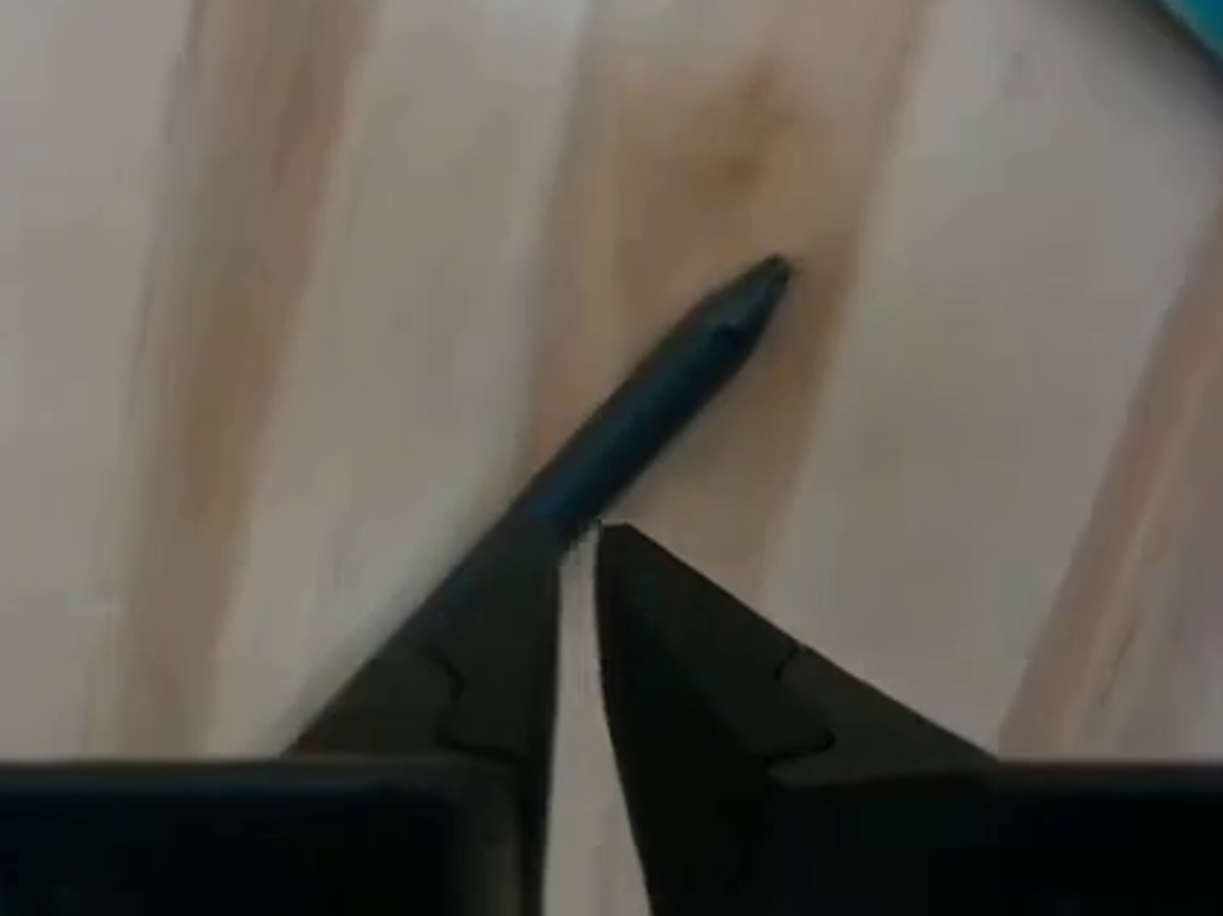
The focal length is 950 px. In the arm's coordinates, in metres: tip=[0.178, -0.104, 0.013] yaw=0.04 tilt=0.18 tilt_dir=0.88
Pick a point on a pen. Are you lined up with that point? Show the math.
Pen: at (675, 392)
Going straight down, the gripper lands at: (553, 516)
Gap right in the picture ≈ 0.015 m
Gap up in the picture ≈ 0.017 m
Picture right, in the arm's axes = (cos(yaw), sin(yaw)) = (cos(0.04), sin(0.04)) = (0.999, 0.040)
Picture up, in the arm's axes = (-sin(yaw), cos(yaw)) = (-0.040, 0.999)
Move = gap right * picture right + gap up * picture up = 0.015 * (0.999, 0.040) + 0.017 * (-0.040, 0.999) = (0.014, 0.018) m
Goal = tip + move = (0.178, -0.104) + (0.014, 0.018) = (0.192, -0.086) m
Distance to move = sqrt(0.014^2 + 0.018^2) = 0.023 m
Lined up (within 0.02 m)? 0.023 >= 0.02, so no
